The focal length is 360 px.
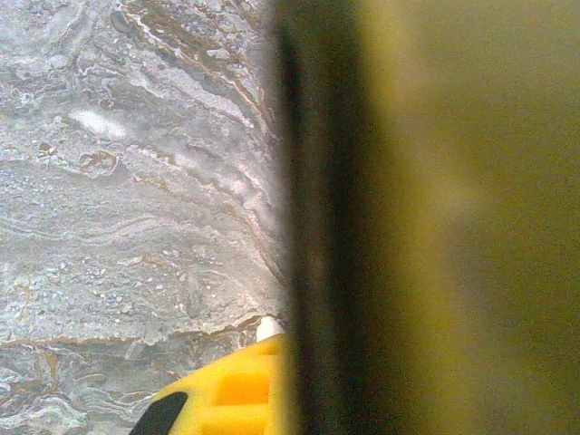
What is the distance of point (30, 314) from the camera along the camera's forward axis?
0.674 ft

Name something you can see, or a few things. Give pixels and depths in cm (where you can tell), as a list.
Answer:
- marbled table (135,182): 23.2 cm
- paper box (471,227)
- dark vertical band (318,227)

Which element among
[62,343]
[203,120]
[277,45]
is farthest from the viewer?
[277,45]

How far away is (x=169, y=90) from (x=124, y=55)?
0.115 feet

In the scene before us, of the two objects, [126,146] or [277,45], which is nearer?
[126,146]

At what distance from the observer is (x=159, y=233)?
235 millimetres

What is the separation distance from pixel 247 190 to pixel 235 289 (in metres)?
0.071

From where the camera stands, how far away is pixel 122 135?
0.758 feet

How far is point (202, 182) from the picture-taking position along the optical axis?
9.76 inches

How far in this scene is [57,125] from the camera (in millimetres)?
218

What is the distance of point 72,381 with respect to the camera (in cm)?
21.0

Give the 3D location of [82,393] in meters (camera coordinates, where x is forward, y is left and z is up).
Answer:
(0.212, 0.128, -0.106)

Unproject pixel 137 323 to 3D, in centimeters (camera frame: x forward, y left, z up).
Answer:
(22.6, 10.0, -6.8)

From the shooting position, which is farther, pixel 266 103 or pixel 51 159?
pixel 266 103

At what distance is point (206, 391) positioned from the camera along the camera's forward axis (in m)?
0.064

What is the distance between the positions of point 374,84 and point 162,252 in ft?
0.544

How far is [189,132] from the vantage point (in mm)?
247

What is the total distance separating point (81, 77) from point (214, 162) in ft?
0.322
